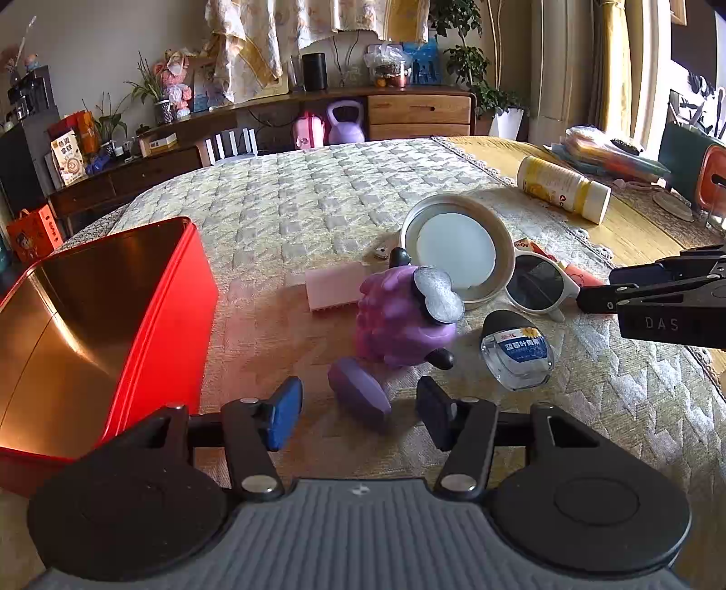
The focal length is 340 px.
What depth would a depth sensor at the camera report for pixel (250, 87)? 56.5 inches
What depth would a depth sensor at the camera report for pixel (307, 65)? 55.7 inches
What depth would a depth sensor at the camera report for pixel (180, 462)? 2.4 inches
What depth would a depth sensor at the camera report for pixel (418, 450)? 5.6 inches
